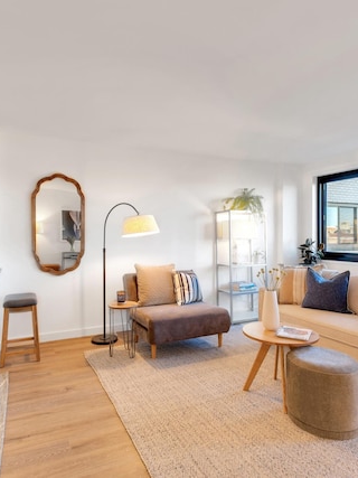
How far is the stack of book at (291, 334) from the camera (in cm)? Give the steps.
Opposite edges: (276, 330), (311, 335)
Physical span ~ 27.1 cm
Span in pixels = sqrt((311 - 276)**2 + (335 - 330)**2) = 35 px
Focal length ~ 310 px
Distance = focal length * physical span / span in pixels = 310 * 27.1 / 35 = 240.0 cm
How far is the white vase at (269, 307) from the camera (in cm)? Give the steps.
Opposite edges: (270, 290), (269, 331)
Physical span ~ 32.1 cm
Span in pixels = sqrt((270 - 269)**2 + (331 - 290)**2) = 41 px
Distance = focal length * physical span / span in pixels = 310 * 32.1 / 41 = 242.7 cm
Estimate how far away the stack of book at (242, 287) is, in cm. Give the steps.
Opposite edges: (231, 286), (256, 286)
Physical span ~ 35.3 cm
Span in pixels = 256 - 231 = 25 px
Distance = focal length * physical span / span in pixels = 310 * 35.3 / 25 = 437.7 cm
